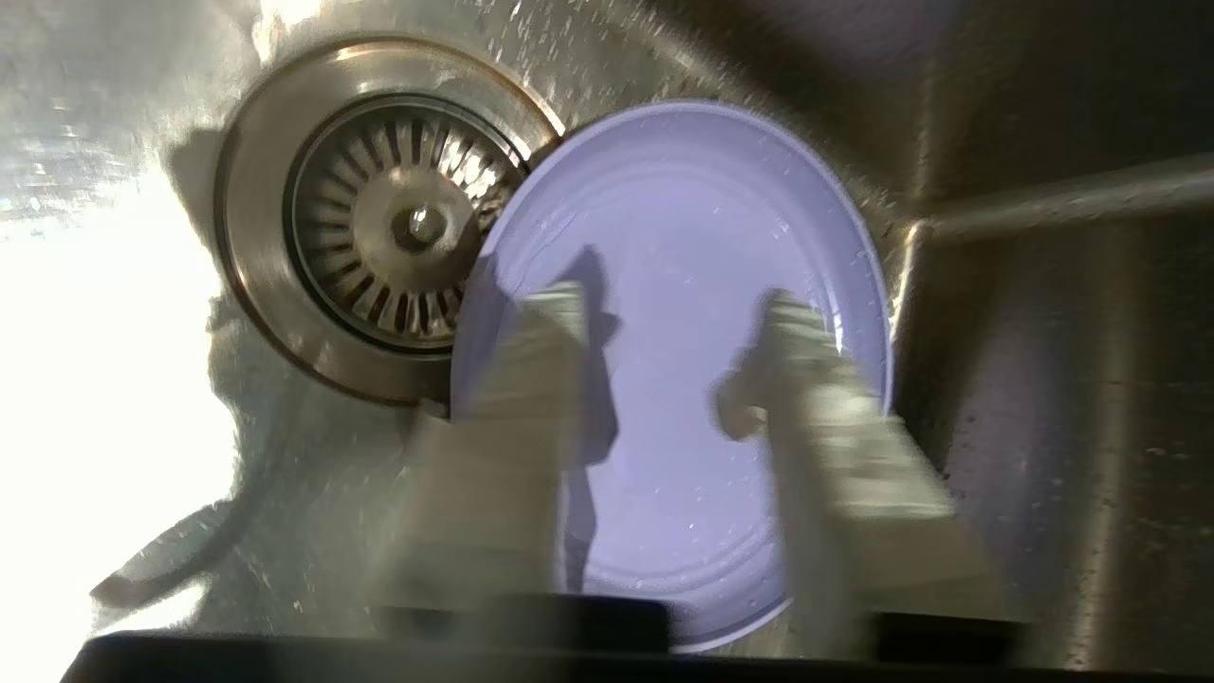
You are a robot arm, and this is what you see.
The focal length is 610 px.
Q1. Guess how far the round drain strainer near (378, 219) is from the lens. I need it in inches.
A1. 7.6

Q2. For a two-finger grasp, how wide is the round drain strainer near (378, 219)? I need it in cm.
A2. 5.9

